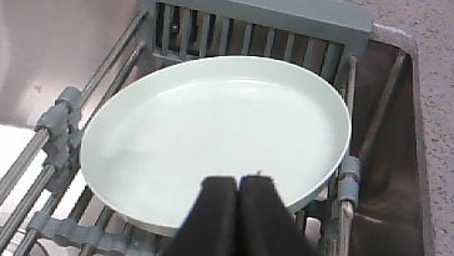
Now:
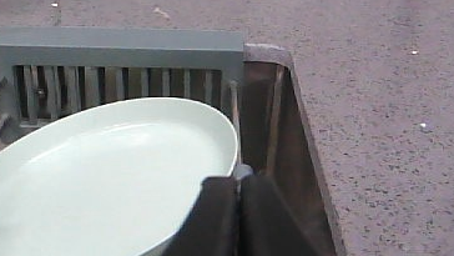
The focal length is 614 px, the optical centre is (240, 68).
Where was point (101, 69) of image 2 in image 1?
[232, 20]
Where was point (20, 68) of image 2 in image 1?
[162, 4]
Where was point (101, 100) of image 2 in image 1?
[227, 47]
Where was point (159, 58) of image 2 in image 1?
[287, 21]
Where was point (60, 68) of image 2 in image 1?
[195, 11]
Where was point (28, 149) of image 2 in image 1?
[158, 83]
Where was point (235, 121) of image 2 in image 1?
[349, 102]
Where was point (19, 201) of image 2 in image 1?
[147, 131]
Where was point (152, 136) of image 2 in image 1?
[270, 96]
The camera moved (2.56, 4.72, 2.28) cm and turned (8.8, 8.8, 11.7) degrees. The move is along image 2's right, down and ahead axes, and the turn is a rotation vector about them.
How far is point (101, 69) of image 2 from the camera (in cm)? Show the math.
In image 1: (232, 20)
Lens distortion: small
With the camera's turn undone = (232, 20) rotated by (-8.8, -8.8, -11.7) degrees = (137, 126)
Disparity in y = 126 - 69 = 57 px
Pixels from centre = 126 - 68 = 58 px
Depth = (focal length * move down - pixels from centre * move ahead) / disparity = (614 * 4.72 - 58 * 2.28) / 57 = (2898.08 - 132.24) / 57 = 2765.84 / 57 = 48.5 cm
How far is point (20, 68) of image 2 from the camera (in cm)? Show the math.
In image 1: (162, 4)
Lens distortion: small
With the camera's turn undone = (162, 4) rotated by (-8.8, -8.8, -11.7) degrees = (62, 125)
Disparity in y = 125 - 68 = 57 px
Pixels from centre = 125 - 68 = 57 px
Depth = (focal length * move down - pixels from centre * move ahead) / disparity = (614 * 4.72 - 57 * 2.28) / 57 = (2898.08 - 129.96) / 57 = 2768.12 / 57 = 48.6 cm
